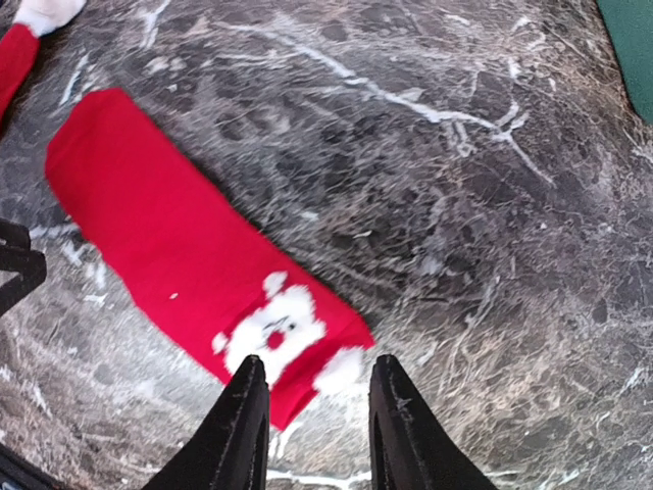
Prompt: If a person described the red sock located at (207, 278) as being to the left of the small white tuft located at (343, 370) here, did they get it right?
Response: Yes.

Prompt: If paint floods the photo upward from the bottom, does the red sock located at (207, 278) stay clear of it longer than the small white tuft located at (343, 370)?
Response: Yes.

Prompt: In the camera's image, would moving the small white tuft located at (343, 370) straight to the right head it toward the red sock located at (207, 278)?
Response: No.

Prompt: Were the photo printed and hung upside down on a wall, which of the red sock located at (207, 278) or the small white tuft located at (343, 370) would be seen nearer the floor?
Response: The red sock.

